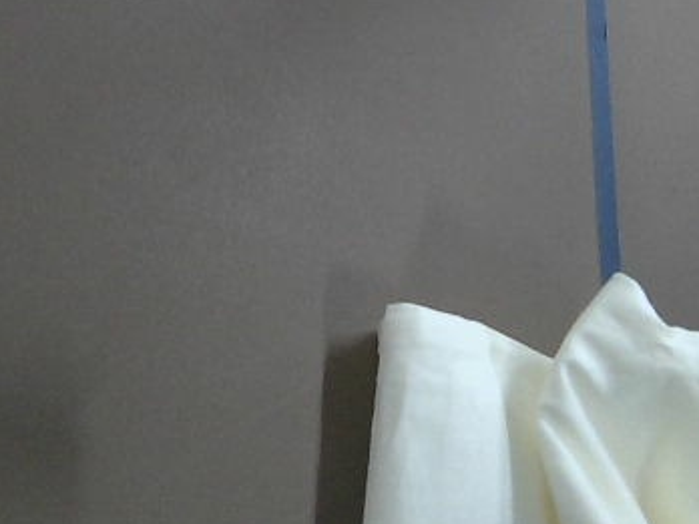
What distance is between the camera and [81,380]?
21.6 cm

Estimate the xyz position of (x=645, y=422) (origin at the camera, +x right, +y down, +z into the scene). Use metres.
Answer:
(0.079, 0.043, 0.253)

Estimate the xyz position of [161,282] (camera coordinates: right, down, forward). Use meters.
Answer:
(-0.047, 0.005, 0.232)

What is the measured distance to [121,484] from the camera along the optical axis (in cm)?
21.6

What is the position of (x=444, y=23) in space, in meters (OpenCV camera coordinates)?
(0.031, -0.079, 0.306)

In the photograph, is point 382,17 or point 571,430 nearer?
point 571,430

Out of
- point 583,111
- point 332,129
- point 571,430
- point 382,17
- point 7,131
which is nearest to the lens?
point 7,131

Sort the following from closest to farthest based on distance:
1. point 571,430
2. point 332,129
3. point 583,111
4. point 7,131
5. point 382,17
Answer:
point 7,131, point 571,430, point 332,129, point 382,17, point 583,111

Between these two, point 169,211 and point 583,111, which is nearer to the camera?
point 169,211

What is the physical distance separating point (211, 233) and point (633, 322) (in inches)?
4.56

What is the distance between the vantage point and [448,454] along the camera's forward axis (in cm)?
23.7

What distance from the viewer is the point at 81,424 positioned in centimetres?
21.4

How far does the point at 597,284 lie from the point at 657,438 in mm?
75

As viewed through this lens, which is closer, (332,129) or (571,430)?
(571,430)

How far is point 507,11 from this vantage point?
0.323 m

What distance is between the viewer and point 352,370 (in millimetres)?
257

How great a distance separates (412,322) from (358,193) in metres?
0.046

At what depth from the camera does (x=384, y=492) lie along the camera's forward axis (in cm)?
23.2

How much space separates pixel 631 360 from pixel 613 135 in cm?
11.4

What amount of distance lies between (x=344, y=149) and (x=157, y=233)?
0.065 metres

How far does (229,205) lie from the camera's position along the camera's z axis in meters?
0.247

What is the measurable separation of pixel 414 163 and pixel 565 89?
0.258 feet

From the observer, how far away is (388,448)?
234mm
